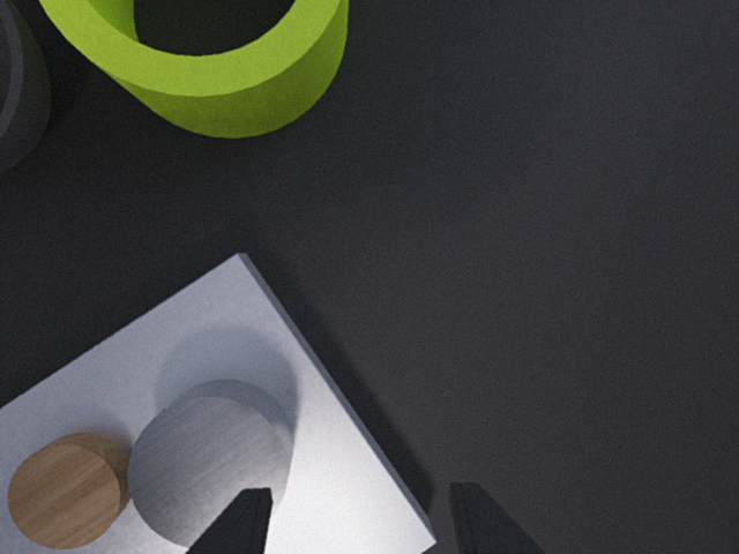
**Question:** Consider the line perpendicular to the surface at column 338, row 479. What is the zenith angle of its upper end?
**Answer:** 0 deg

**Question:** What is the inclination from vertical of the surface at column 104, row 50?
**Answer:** 90 deg

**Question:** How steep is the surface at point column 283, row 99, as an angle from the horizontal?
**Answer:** 90 deg

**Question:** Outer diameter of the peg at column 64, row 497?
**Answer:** 3.9 cm

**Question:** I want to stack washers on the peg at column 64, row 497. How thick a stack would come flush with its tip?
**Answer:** 1.1 cm

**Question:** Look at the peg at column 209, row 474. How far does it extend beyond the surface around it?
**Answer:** 2.2 cm

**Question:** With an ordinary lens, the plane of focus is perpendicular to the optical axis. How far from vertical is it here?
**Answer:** 85 deg

